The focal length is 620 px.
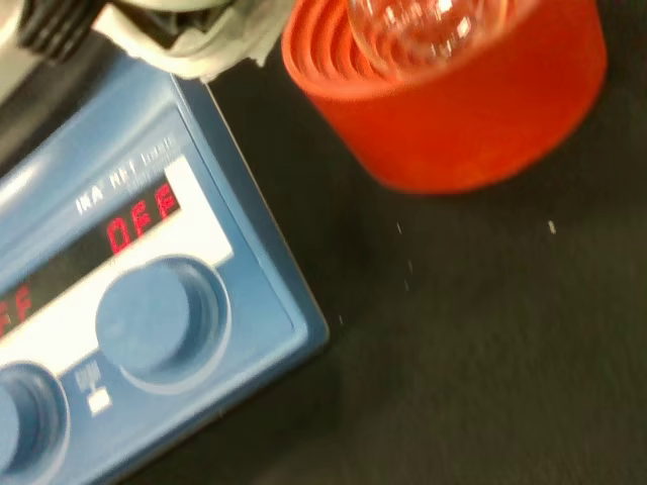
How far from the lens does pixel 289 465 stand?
0.180m

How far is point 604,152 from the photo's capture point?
18.3 cm

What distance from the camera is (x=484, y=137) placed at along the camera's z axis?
18.5cm

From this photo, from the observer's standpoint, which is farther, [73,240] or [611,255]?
[73,240]

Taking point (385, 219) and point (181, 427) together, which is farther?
point (385, 219)

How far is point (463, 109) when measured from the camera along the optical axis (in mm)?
175

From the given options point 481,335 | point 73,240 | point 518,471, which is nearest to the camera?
point 518,471

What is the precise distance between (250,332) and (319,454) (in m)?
0.040

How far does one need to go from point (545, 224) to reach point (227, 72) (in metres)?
0.195

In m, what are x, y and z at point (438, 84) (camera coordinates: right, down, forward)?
(0.030, -0.043, 0.167)

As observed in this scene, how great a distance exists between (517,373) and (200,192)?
0.106 meters

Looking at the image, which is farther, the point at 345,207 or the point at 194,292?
the point at 345,207

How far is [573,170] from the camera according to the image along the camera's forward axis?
7.27 inches

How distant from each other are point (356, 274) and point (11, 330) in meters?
0.116

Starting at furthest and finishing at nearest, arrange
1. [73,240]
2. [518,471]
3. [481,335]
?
[73,240] → [481,335] → [518,471]

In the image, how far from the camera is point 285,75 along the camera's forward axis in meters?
0.289

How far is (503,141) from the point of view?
18.7 cm

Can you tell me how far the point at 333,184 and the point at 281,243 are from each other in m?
0.047

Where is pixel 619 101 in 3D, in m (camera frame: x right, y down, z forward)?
(0.089, -0.043, 0.189)

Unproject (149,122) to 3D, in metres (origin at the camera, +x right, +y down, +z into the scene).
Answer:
(-0.059, -0.041, 0.208)

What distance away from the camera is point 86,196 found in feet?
0.689

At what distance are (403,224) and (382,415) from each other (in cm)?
6.4

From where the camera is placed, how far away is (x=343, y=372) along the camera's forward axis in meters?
0.188
